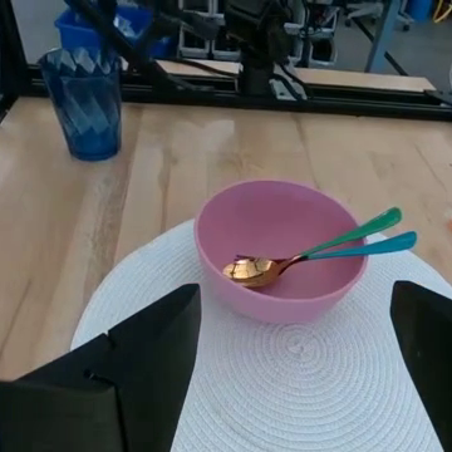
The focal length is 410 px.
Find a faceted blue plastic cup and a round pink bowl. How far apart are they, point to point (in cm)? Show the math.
Faceted blue plastic cup: pixel (79, 70), depth ≈ 48.3 cm
Round pink bowl: pixel (266, 219), depth ≈ 41.3 cm
Gap across the image ≈ 28.5 cm
Depth gap = 48.3 - 41.3 = 7.0 cm
Total distance = √(gap across the image² + depth gap²) = √(28.5² + 7.0²) = 29.3 cm
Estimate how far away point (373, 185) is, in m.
0.54
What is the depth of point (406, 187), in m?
0.55
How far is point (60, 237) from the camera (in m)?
0.41
